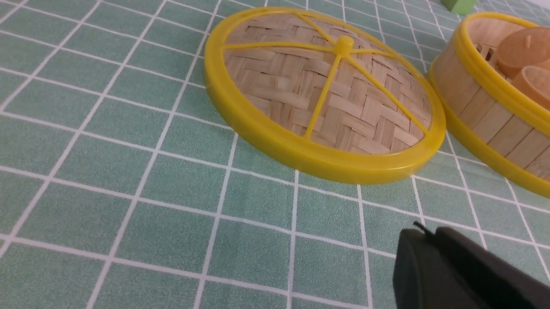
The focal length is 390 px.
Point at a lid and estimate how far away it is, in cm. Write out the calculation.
Location: (306, 77)
Edge pixels: (207, 43), (436, 149)
Apparent span = √((436 − 207)² + (149 − 43)²) = 252 px
Real span ≈ 20.6 cm
Depth = focal length × real span / apparent span = 390 × 20.6 / 252 = 31.9 cm
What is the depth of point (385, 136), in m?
0.301
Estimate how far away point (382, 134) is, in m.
0.301
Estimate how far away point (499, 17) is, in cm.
43.9
